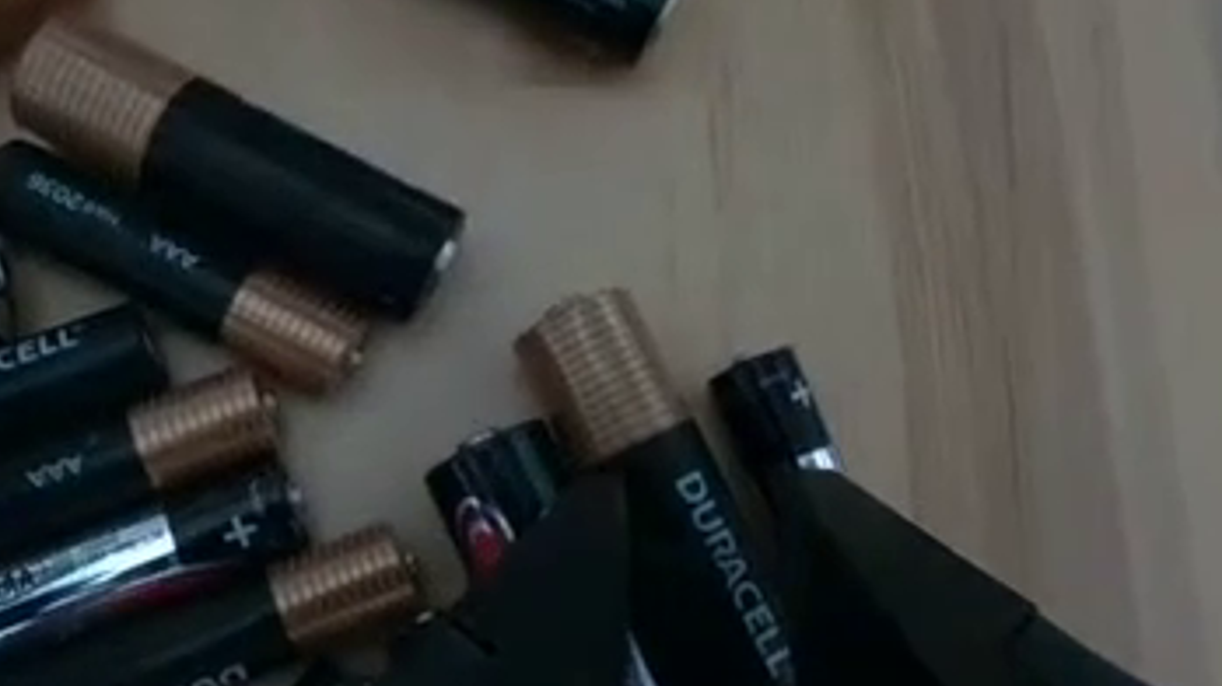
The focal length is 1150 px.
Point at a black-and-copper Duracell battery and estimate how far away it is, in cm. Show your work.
Pixel: (236, 176)
Opposite edges: (17, 64), (438, 279)
Size in the image = sqrt((438 - 17)**2 + (279 - 64)**2) = 473 px
Physical size ~ 4.9 cm
Depth = focal length * physical size / size in the image = 1150 * 4.9 / 473 = 11.9 cm
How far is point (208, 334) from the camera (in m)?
0.121
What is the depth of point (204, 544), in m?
0.113
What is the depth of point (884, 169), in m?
0.141
